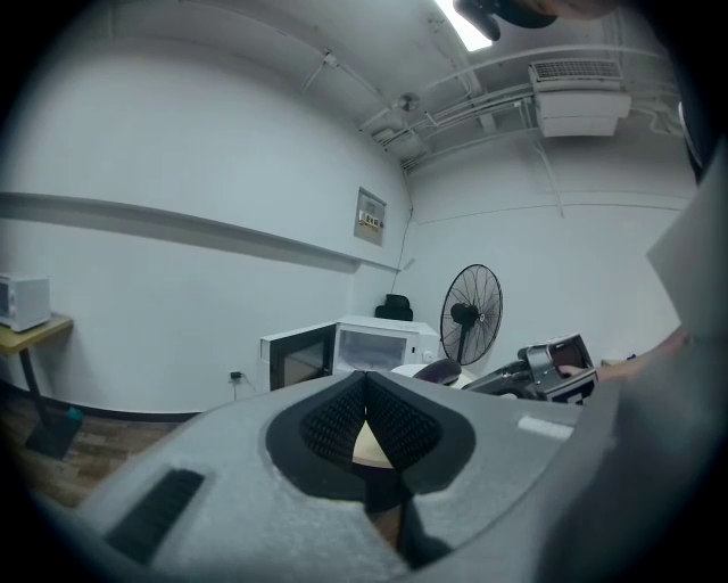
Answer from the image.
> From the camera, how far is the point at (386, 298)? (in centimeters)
209.4 centimeters
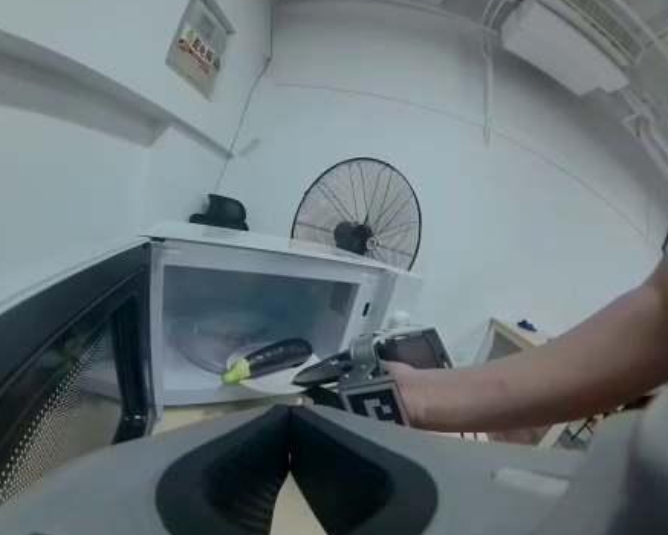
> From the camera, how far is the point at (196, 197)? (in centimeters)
128.5 centimeters
